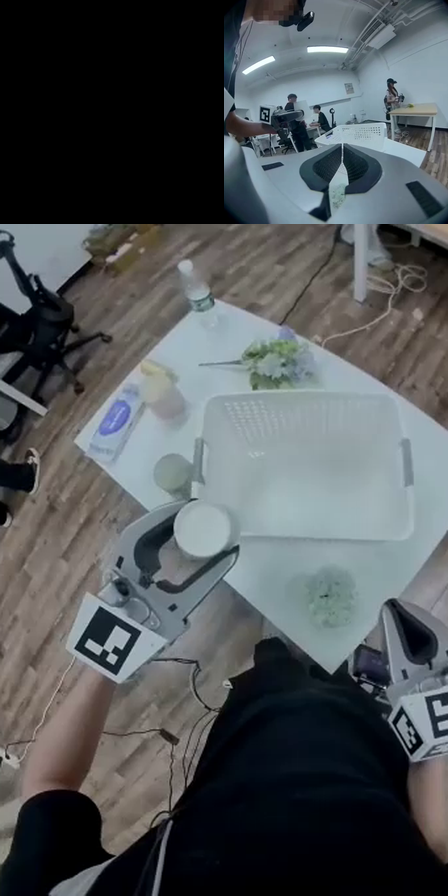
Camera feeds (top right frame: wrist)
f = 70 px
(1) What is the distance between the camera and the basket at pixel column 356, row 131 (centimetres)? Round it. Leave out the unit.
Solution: 45
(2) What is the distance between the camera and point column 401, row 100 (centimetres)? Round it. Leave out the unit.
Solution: 121
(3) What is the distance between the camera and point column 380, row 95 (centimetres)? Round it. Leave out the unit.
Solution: 229
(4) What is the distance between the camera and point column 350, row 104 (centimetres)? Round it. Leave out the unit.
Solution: 330
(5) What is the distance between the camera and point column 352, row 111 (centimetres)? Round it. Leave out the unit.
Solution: 332
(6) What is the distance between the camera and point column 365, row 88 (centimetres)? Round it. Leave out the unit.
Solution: 305
